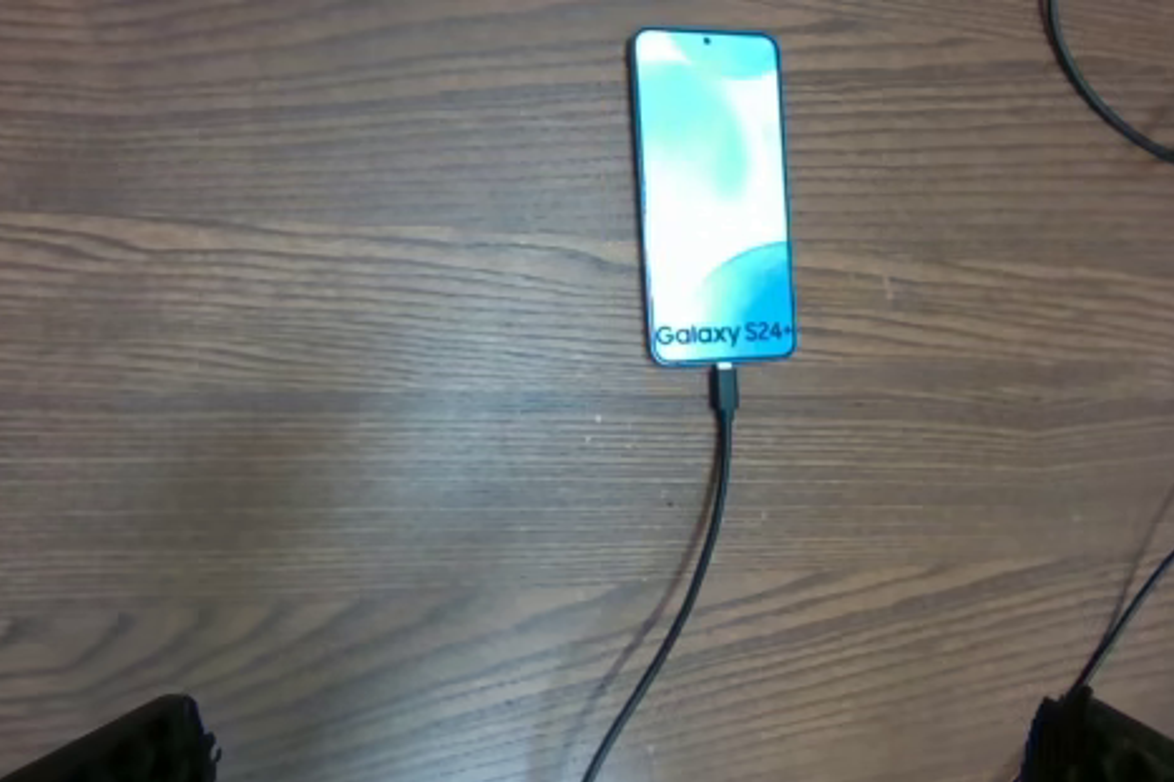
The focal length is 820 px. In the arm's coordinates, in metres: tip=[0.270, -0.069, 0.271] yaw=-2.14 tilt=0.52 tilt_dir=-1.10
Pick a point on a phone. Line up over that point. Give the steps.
Phone: at (710, 121)
Going straight down, the gripper lands at: (423, 521)
Gap right in the image ≈ 0.131 m
Gap up in the image ≈ 0.189 m
Image right, in the arm's axes = (cos(yaw), sin(yaw)) = (cos(-2.14), sin(-2.14)) = (-0.539, -0.842)
Image up, in the arm's axes = (-sin(yaw), cos(yaw)) = (0.842, -0.539)
Move = gap right × image right + gap up × image up = 0.131 × (-0.539, -0.842) + 0.189 × (0.842, -0.539) = (0.089, -0.212) m
Target = tip + move = (0.270, -0.069) + (0.089, -0.212) = (0.359, -0.281) m
Length of the move = √(0.089² + (-0.212)²) = 0.230 m
Lined up already (within 0.02 m)? 0.230 ≥ 0.02, so no
